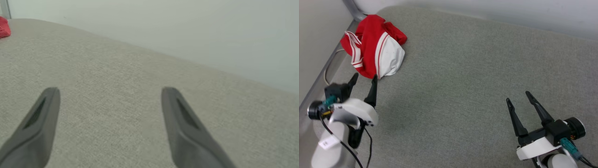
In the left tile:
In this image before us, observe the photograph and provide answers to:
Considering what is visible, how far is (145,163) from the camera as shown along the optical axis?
213 millimetres

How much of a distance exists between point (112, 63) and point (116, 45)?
9.2 centimetres

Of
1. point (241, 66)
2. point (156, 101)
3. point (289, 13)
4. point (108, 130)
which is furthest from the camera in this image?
point (241, 66)

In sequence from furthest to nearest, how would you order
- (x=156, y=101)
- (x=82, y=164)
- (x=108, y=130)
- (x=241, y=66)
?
1. (x=241, y=66)
2. (x=156, y=101)
3. (x=108, y=130)
4. (x=82, y=164)

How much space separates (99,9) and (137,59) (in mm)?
367

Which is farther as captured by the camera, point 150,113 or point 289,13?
point 289,13

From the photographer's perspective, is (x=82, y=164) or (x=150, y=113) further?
(x=150, y=113)

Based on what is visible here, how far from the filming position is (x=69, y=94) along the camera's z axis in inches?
11.19

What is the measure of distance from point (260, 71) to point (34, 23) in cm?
48.9

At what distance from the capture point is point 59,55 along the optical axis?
376mm

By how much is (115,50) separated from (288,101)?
0.254 metres

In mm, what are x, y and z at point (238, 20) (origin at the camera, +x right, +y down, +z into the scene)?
(172, -125, 529)

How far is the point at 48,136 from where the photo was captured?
0.275 feet

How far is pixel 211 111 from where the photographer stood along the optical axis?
0.287 m

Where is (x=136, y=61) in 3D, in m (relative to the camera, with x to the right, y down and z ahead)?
(-0.021, -0.035, 0.385)

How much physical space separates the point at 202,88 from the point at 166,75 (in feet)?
0.169

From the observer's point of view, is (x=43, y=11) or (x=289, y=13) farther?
(x=43, y=11)

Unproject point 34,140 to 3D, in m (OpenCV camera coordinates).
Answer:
(-0.036, 0.018, 0.076)

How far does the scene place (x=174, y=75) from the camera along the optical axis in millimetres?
355

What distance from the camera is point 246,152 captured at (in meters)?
0.237

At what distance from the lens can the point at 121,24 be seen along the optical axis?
678 millimetres

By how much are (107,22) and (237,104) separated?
1.606ft

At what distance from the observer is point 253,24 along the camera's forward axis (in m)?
0.518
